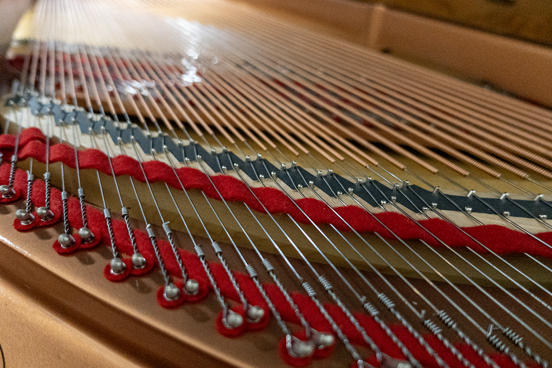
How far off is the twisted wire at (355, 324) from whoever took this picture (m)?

0.217

